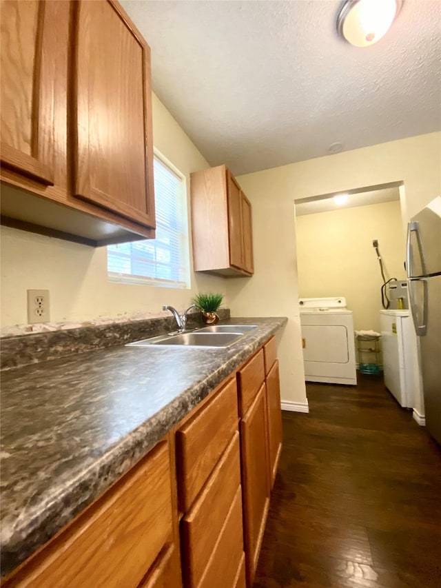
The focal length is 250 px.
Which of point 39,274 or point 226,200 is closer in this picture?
point 39,274

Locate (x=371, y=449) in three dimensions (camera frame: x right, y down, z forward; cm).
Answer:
(109, 113, 182)

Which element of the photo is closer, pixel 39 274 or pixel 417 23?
pixel 39 274

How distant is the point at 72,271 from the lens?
1.05 m

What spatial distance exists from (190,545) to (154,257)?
1.45 meters

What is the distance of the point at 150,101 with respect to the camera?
1070 millimetres

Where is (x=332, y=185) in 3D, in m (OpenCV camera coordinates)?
(1.11, -1.07, 2.50)

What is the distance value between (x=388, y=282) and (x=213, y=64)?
3.35 metres

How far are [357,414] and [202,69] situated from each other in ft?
9.70

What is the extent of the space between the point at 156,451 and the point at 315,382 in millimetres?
3194

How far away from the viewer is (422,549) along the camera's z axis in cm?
111

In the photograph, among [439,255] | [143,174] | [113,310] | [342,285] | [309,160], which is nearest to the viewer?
[143,174]

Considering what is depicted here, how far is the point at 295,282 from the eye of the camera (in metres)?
2.62

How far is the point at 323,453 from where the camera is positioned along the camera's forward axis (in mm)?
1792

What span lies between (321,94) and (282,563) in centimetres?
266

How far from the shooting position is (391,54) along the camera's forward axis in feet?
4.86

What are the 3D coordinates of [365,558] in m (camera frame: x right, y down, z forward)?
(0.62, 1.13, 1.07)

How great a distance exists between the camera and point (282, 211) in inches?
105

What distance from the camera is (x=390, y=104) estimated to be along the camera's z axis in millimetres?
1867

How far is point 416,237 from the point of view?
195 cm

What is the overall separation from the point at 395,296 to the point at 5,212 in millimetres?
3758

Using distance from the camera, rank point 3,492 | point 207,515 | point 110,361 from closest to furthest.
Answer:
point 3,492
point 207,515
point 110,361

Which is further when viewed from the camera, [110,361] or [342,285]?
[342,285]
